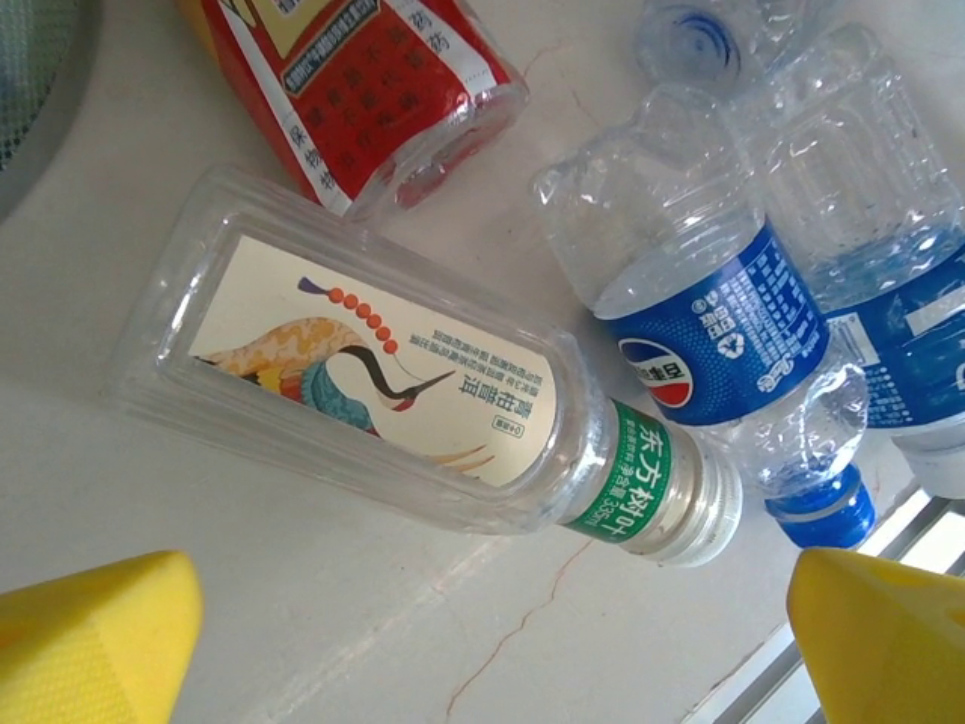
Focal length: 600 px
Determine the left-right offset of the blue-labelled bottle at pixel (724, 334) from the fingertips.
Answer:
63 mm to the right
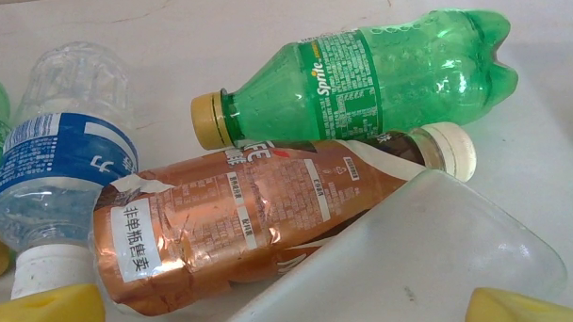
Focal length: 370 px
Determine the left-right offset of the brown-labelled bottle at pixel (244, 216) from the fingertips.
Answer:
15 mm to the left
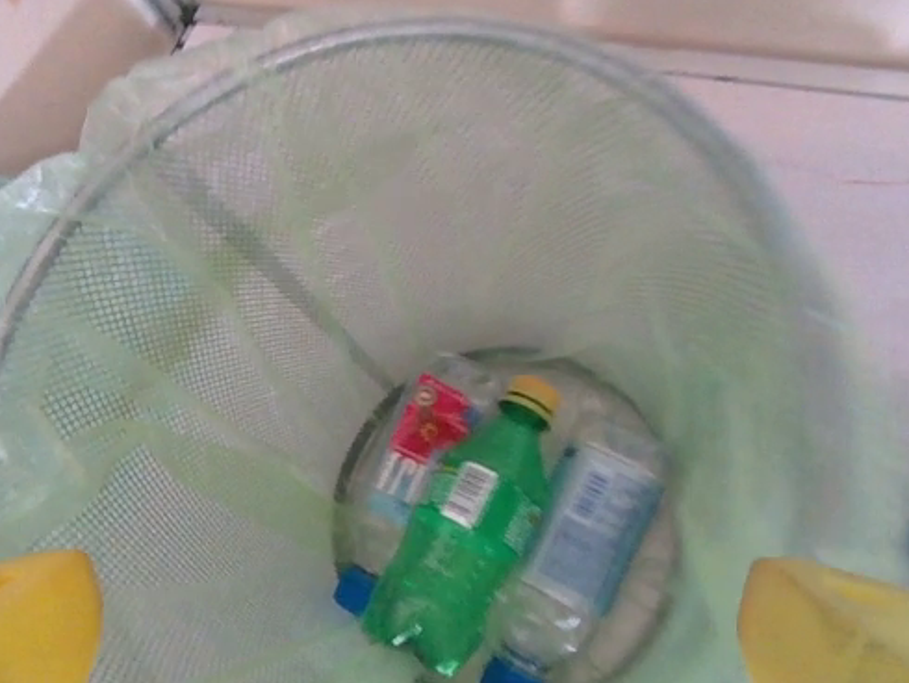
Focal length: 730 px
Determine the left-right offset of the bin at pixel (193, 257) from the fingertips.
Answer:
89 mm to the left
